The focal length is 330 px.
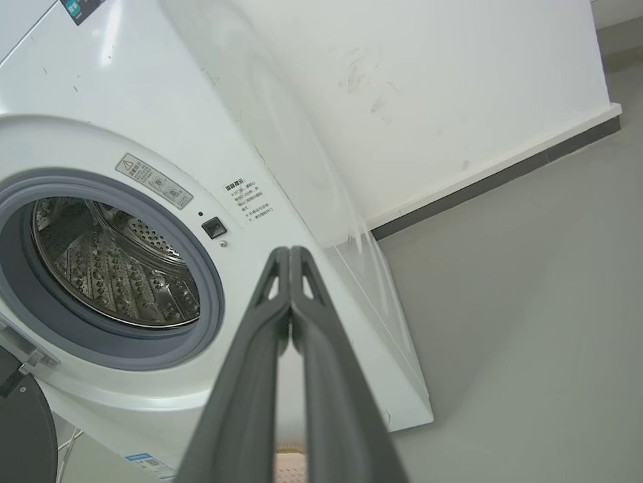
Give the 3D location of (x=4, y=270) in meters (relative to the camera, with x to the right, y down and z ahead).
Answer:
(-0.450, 0.042, 0.412)

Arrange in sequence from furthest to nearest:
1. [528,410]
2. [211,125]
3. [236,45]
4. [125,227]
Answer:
[125,227]
[528,410]
[236,45]
[211,125]

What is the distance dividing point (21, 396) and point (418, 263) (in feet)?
2.917

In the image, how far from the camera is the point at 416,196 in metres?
1.043

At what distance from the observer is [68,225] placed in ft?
2.204

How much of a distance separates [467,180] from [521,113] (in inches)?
8.26

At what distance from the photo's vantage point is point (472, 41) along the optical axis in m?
0.830

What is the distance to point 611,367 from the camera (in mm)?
517

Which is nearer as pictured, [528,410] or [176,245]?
[176,245]

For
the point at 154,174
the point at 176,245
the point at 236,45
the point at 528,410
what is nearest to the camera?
the point at 154,174

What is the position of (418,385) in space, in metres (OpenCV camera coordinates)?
(0.160, 0.240, 0.568)

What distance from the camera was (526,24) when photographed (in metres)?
0.809

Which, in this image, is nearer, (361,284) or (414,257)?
(361,284)

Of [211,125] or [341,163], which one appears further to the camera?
[341,163]

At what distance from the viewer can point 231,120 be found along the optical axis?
29.8 centimetres

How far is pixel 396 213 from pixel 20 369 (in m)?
0.972

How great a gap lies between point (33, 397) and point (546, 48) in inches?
50.77

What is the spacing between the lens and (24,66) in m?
0.266

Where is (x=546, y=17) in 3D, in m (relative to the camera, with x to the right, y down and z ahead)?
(0.530, -0.528, 0.802)

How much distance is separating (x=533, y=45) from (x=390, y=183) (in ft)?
1.553

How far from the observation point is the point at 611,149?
0.883 m

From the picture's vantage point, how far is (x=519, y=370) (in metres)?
0.581

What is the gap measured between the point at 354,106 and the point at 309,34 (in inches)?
8.44
